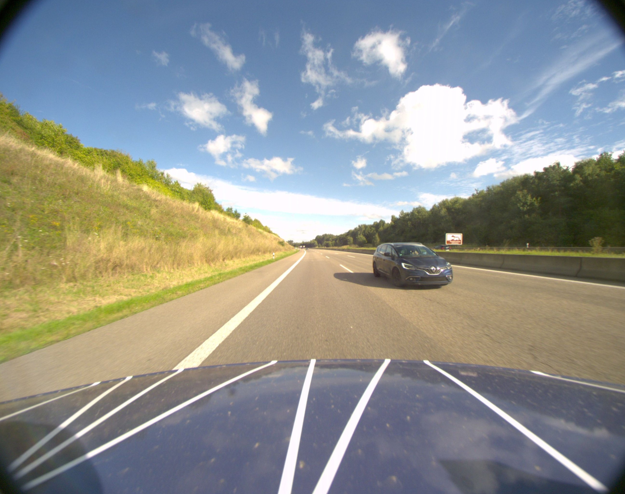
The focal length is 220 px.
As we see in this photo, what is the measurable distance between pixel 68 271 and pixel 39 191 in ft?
26.4

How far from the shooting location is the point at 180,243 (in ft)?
59.3

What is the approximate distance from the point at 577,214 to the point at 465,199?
129 feet

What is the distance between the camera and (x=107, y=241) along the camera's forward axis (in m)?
10.1

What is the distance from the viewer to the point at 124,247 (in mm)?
11552

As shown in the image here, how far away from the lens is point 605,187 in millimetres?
37391

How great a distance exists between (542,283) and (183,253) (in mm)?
19610

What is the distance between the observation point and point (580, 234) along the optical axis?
36509mm

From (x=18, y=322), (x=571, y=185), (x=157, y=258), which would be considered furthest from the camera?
(x=571, y=185)

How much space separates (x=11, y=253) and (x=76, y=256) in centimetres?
250

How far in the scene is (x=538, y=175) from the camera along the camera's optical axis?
48131mm

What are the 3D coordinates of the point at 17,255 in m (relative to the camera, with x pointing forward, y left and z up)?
(6.79, 9.04, -0.27)

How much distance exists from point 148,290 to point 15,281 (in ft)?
12.0

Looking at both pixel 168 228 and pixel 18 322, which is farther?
pixel 168 228

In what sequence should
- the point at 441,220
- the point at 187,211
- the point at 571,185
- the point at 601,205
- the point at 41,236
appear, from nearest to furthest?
1. the point at 41,236
2. the point at 187,211
3. the point at 601,205
4. the point at 571,185
5. the point at 441,220

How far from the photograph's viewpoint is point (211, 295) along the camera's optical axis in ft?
26.5

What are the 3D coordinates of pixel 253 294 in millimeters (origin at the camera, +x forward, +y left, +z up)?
(8111, 2191, -1764)

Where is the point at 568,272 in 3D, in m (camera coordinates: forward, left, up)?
(9.14, -10.72, -1.09)

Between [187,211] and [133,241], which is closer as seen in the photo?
[133,241]

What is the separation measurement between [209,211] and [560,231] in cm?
6246

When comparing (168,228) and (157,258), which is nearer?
(157,258)

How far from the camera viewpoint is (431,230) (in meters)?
76.8

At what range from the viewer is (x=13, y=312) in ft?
18.6
